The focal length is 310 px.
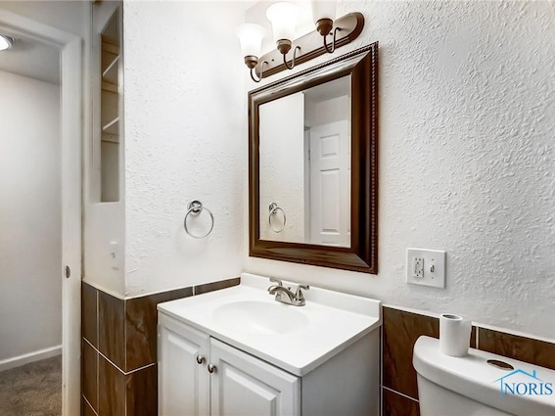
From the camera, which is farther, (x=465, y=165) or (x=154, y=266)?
(x=154, y=266)

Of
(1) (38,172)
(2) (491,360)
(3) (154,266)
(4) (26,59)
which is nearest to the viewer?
(2) (491,360)

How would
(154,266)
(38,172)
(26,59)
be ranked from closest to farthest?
(154,266)
(26,59)
(38,172)

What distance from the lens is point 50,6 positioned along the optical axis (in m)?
1.40

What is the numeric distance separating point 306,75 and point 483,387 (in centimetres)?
120

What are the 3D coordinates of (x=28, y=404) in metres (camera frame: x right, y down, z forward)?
(-1.45, 1.15, 1.86)

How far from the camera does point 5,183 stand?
2251mm

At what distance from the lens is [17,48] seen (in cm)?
187

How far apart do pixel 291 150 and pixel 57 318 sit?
239cm

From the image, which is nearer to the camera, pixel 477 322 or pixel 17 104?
pixel 477 322

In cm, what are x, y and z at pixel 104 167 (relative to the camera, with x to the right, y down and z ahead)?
(-79, -18, 144)

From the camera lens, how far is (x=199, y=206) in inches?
55.0

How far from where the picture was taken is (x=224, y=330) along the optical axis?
990 mm

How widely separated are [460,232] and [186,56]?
129cm

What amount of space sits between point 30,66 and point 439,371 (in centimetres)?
283

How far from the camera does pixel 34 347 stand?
239 cm

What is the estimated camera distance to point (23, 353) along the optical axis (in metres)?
2.33

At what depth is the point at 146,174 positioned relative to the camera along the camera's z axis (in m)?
1.24

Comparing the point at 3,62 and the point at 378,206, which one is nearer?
the point at 378,206

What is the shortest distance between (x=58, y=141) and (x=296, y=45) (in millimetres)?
2146

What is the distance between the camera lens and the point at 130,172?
1.20m

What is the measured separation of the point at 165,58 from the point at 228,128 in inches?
15.5

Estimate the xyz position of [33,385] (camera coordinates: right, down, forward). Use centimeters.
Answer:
(-158, 115, 206)
